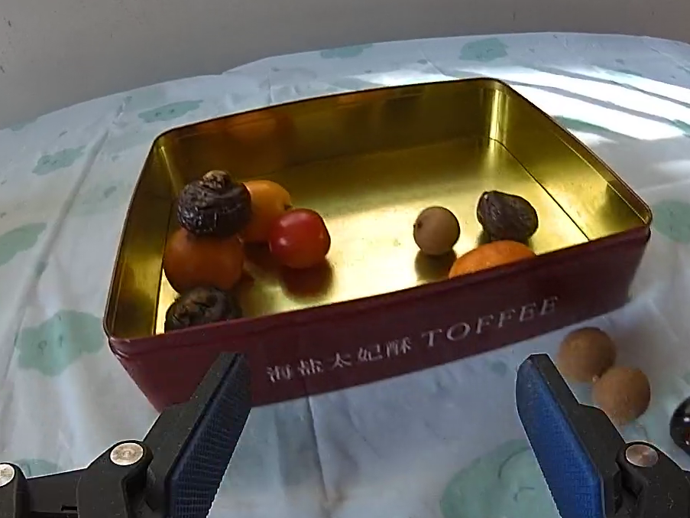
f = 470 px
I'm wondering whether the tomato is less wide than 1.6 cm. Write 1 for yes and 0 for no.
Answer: 0
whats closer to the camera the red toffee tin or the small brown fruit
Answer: the red toffee tin
